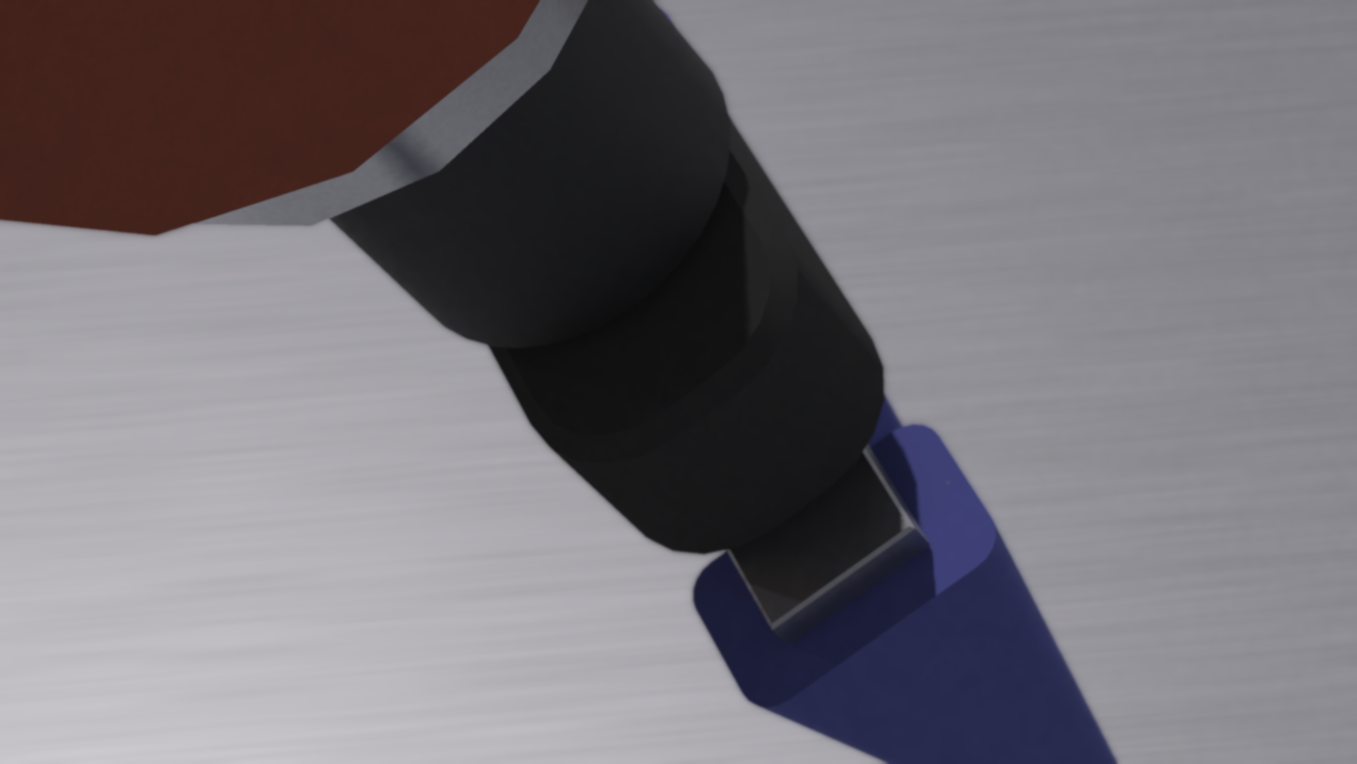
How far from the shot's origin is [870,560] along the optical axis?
0.45 m

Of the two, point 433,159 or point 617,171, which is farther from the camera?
point 617,171

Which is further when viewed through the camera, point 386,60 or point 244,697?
point 244,697

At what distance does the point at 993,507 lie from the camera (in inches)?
40.34

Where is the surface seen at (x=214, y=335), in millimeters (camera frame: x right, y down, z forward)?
(-147, -15, 1104)

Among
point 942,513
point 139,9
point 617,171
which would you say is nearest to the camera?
point 139,9

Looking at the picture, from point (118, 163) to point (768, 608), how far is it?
0.14 metres

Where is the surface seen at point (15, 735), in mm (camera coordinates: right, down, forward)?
(-181, 96, 952)

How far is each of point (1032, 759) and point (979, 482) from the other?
53.2 centimetres

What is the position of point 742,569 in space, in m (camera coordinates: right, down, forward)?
(0.008, 0.025, 0.456)

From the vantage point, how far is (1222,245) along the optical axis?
1.13 meters

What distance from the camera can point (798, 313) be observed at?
435mm

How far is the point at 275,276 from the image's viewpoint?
1.13 m

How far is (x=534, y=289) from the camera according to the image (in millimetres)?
431

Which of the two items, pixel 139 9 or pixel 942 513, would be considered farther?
pixel 942 513

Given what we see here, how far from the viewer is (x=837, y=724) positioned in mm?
464

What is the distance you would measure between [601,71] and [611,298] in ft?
0.11

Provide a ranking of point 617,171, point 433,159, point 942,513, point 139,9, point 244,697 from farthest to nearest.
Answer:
point 244,697, point 942,513, point 617,171, point 433,159, point 139,9

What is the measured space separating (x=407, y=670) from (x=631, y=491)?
0.54 metres

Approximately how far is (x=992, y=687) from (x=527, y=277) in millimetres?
96

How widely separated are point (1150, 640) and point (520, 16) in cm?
64.5

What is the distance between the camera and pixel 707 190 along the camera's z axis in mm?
439

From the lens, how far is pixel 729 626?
46.0 centimetres
